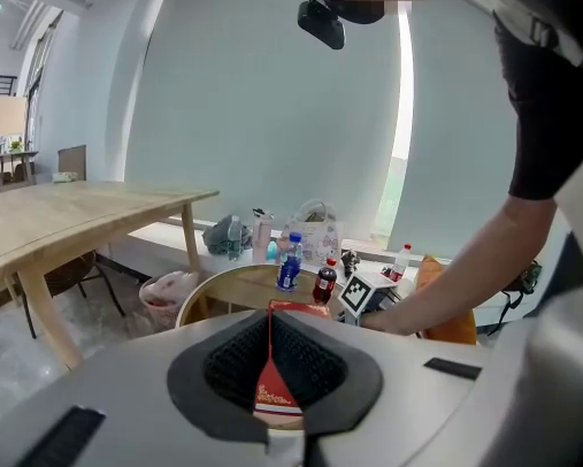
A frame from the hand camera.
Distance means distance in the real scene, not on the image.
How far are point x=299, y=259 and point x=271, y=238 from each other? A rough figure will do.
=> Best guess: 35 cm.
Now find how far point x=357, y=313 is from point x=381, y=134. A rough figure will do.
=> Roughly 92 cm.
Does point x=271, y=238 sit beyond the 50 cm mark from the camera? Write 1 for yes and 0 for no.
=> 1
Distance of point x=390, y=155 from the lens? A rough figure will do.
=> Roughly 85 cm from the viewpoint.
Point x=299, y=259 closer than point x=381, y=134? Write 1 for yes and 0 for no.
=> 1
I want to know how far point x=357, y=313 is from the camera. A rough figure will do.
=> Roughly 29 cm.
